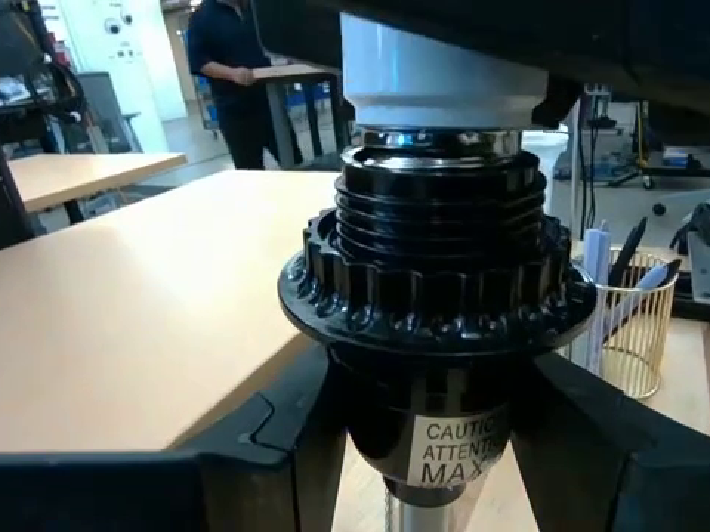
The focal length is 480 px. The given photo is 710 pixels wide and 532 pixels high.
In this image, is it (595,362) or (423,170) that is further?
(595,362)

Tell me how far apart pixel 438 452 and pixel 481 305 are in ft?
0.10

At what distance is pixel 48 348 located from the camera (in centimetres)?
56.5

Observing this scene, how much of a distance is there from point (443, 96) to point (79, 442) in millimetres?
450

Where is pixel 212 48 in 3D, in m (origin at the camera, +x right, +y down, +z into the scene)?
(-0.766, -1.177, 2.627)

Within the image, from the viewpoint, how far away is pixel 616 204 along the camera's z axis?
9.449 ft

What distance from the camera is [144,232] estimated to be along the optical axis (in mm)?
922

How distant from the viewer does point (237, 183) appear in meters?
1.20

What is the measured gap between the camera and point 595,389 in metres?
0.07

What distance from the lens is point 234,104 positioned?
2763mm

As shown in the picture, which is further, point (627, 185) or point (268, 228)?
point (627, 185)

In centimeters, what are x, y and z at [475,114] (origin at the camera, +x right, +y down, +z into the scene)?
(1.8, -2.3, 7.1)

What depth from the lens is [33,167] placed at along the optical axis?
4.883 feet

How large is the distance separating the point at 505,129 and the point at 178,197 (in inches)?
45.95

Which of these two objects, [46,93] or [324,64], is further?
[46,93]

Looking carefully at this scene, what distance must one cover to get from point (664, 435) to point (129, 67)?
207.51 inches

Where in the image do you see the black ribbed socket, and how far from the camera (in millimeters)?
(440, 251), 75 millimeters

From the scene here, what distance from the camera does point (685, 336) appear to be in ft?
1.43
